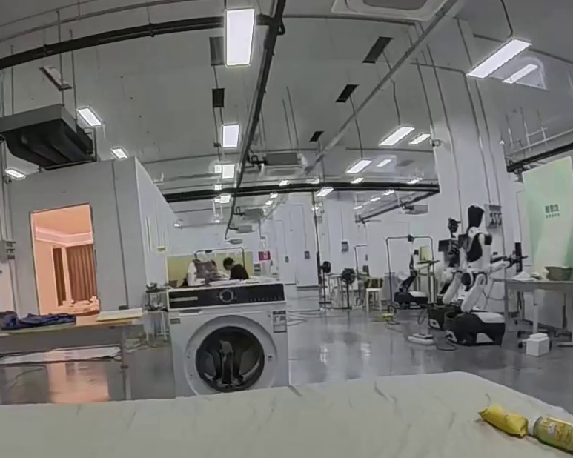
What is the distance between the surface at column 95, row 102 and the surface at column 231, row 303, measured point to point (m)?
Somewhere around 8.273 m.
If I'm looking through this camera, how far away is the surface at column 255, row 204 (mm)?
The camera is 8645 mm from the surface at column 255, row 204.
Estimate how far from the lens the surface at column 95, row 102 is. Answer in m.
Maybe 8.631 m.
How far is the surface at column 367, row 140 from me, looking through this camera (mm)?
It's about 9603 mm away.
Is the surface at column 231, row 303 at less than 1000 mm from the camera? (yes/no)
no
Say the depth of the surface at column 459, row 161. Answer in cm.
The surface at column 459, row 161 sits about 710.2 cm away.
